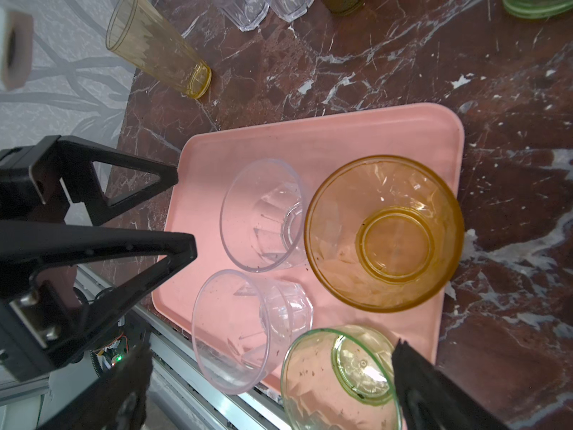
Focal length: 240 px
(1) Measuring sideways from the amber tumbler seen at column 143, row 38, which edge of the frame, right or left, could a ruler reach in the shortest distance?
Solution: left
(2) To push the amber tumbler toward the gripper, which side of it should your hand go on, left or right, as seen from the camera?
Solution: left
